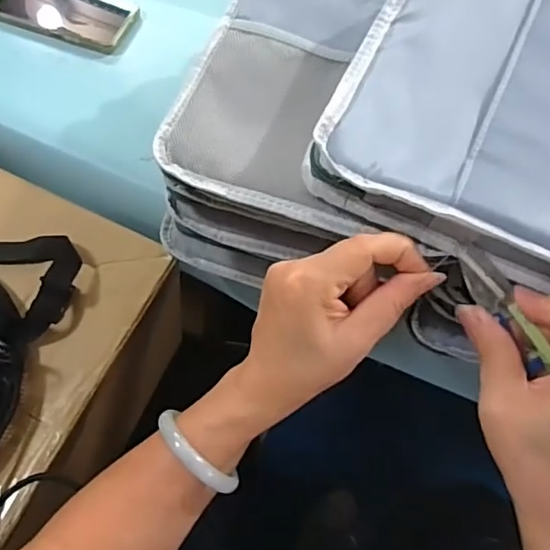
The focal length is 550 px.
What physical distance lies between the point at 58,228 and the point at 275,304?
0.307 m

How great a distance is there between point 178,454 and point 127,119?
0.384m

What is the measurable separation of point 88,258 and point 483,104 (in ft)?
1.166

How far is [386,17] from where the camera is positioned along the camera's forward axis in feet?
1.277

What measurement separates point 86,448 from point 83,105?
14.05 inches

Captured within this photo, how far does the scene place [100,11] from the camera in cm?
62.0

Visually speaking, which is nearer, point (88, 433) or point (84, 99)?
point (88, 433)

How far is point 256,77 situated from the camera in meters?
0.411

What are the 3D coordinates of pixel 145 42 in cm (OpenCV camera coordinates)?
(-15.3, -26.9, 61.5)

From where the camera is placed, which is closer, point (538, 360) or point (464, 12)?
point (538, 360)

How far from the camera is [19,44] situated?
57.5 cm

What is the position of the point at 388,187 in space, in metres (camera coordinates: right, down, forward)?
(0.059, -0.048, 0.319)

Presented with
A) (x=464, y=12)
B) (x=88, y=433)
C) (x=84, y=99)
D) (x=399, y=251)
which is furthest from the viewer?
(x=84, y=99)

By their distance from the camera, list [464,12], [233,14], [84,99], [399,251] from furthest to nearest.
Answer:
[84,99], [233,14], [464,12], [399,251]

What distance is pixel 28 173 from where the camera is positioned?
55.3cm

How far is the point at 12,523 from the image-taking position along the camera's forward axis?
0.404 m

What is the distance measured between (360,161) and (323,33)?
6.19 inches

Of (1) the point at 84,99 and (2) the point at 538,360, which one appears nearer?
(2) the point at 538,360

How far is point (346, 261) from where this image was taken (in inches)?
12.19

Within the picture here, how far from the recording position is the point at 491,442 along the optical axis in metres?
0.314

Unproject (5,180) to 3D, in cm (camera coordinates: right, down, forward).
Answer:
(-29.2, -10.2, 54.5)

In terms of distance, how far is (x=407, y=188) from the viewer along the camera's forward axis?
0.323 m

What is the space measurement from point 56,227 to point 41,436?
20.6 centimetres
